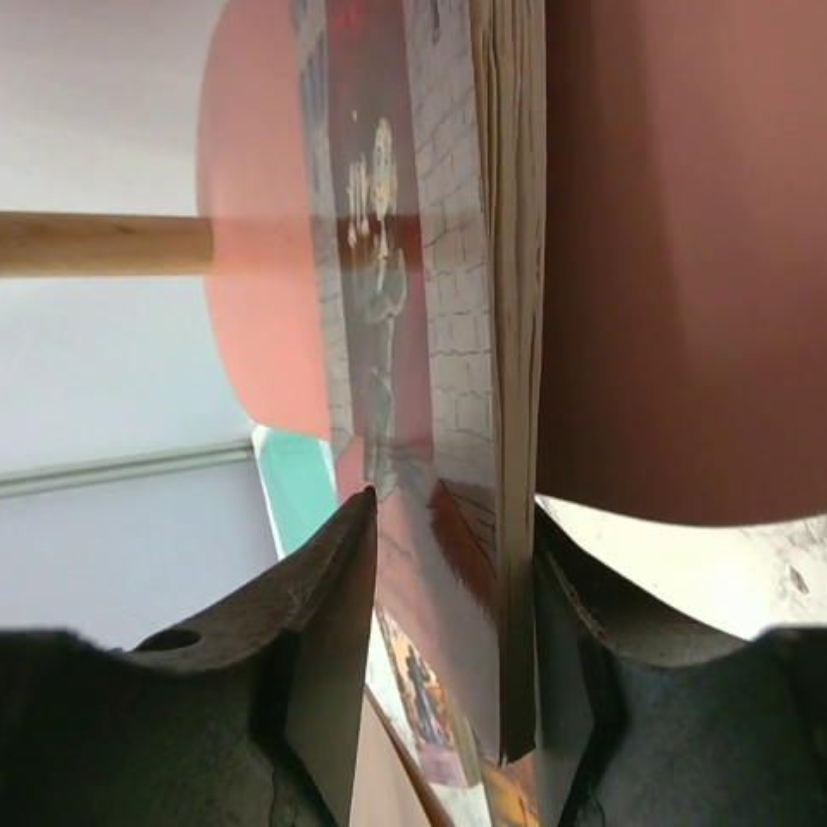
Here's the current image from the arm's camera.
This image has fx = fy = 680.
TCP to the wooden shelf post @ [57, 242] along tool axis (centimetres): 17.9
the wooden shelf post @ [57, 242] side-to-side offset relative to the gripper (centimetres; count left as positive): +17.7
forward distance from the gripper tips along the approach axis to the red book @ [404, 310] (centimetres): 2.7
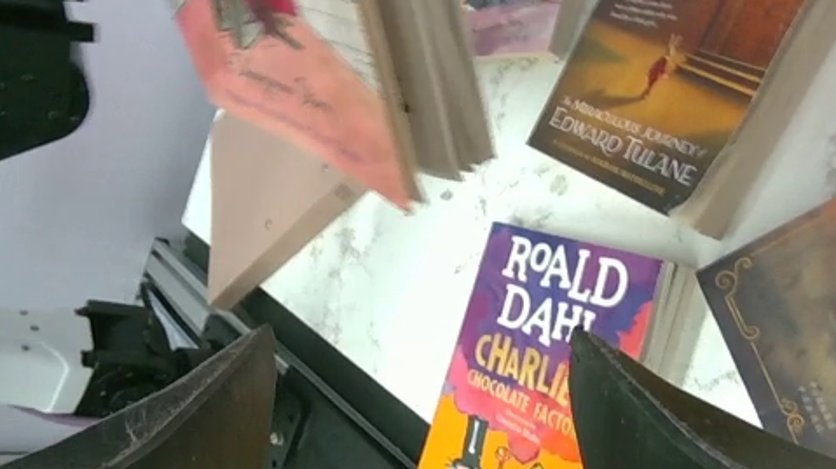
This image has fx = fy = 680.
TCP to the brown Edward Tulane book @ [695, 25] along tool axis (centimetres): 21.2
the brown Edward Tulane book @ [695, 25] side-to-side offset relative to the gripper (centimetres; use signs: + is left): -13.1
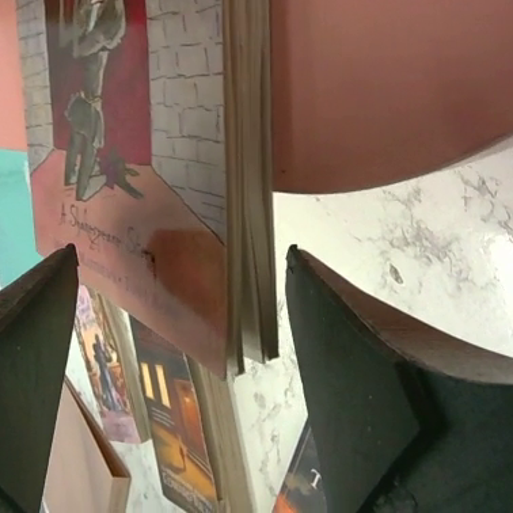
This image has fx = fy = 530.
TCP to the brick-patterned book @ [121, 65] along tool axis (centimetres): 3.7
the brick-patterned book @ [121, 65] side-to-side offset relative to the gripper (centimetres; use signs: + is left): +1.6
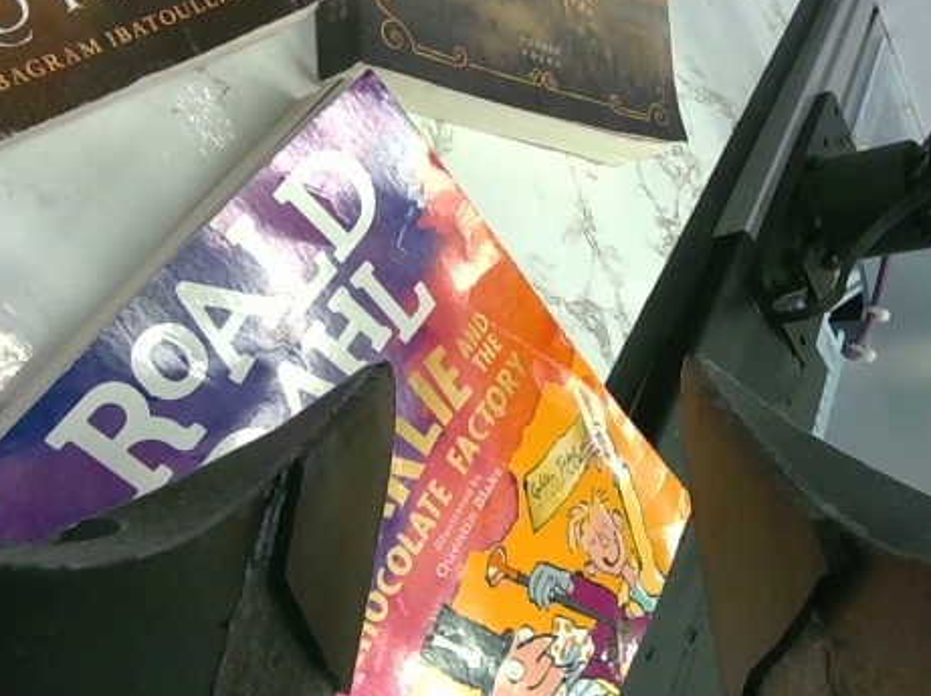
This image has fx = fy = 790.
the Roald Dahl book @ [392, 402] side-to-side offset relative to the gripper (centimetres; count left as positive): +2.6
